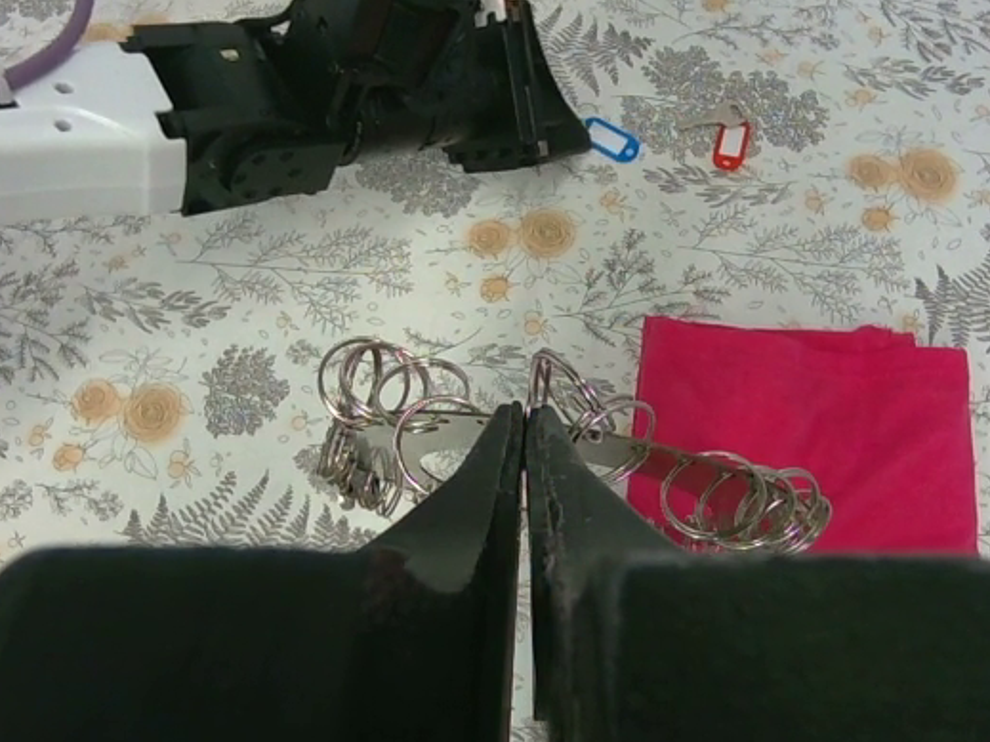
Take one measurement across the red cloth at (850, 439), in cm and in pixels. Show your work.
Actual span: about 19.0 cm
Endpoints: (656, 430), (970, 446)
Span in the image = sqrt((970 - 656)^2 + (446 - 430)^2) = 314 px
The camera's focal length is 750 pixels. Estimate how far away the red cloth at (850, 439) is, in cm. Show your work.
Depth = focal length * actual span / span in the image = 750 * 19.0 / 314 = 45.4 cm
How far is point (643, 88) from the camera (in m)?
0.571
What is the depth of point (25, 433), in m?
0.482
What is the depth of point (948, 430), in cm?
44.9
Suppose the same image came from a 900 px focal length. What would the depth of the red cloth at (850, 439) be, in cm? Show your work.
Depth = focal length * actual span / span in the image = 900 * 19.0 / 314 = 54.5 cm
